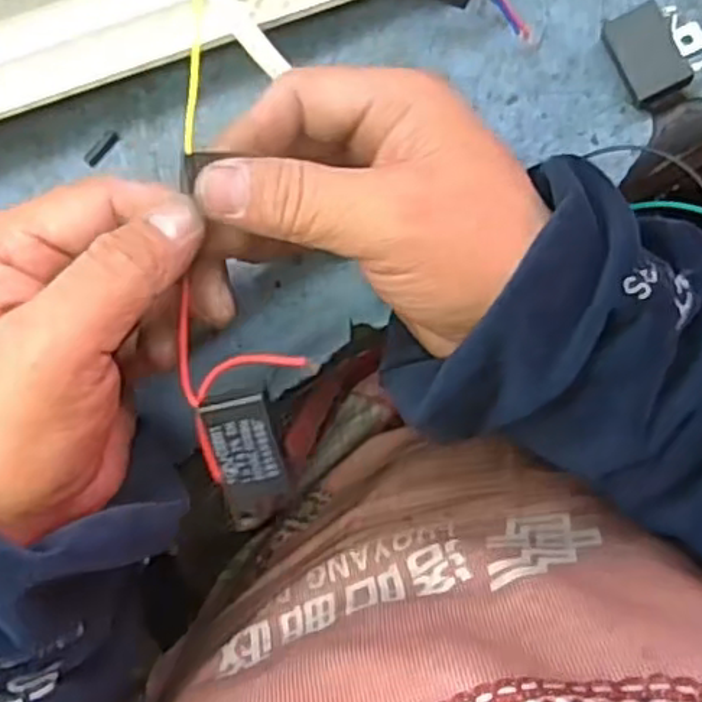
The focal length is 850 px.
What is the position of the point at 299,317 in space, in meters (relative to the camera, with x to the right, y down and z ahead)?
(-0.020, -0.016, 0.366)

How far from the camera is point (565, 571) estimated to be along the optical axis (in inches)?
11.73

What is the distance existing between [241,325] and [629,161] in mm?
181

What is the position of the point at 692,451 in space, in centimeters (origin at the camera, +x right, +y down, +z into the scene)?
(11.7, 3.3, 28.1)

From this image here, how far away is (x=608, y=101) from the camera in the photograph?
0.352 metres

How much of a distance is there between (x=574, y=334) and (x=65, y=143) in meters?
0.252

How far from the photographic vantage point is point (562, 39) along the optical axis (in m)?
0.356

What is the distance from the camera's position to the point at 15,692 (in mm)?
281

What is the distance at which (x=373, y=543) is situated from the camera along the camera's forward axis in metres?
0.347

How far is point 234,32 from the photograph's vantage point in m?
0.325

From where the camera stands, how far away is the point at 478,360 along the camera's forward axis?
26.9cm

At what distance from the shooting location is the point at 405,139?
0.270 meters

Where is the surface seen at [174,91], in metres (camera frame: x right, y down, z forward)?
(-0.077, -0.117, 0.376)

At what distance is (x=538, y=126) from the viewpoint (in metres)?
0.354

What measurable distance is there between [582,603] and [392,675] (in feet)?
0.220
